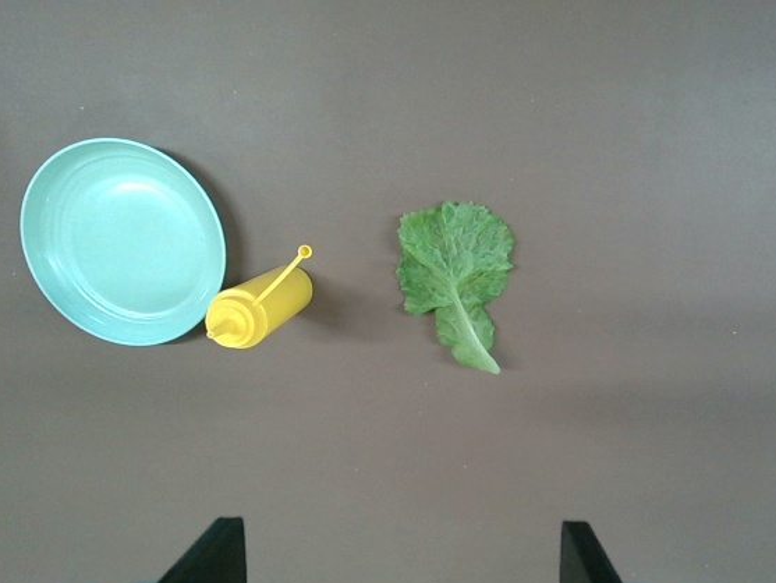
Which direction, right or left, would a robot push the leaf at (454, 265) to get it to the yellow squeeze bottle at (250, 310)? left
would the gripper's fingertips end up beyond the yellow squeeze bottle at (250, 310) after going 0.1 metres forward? Nope
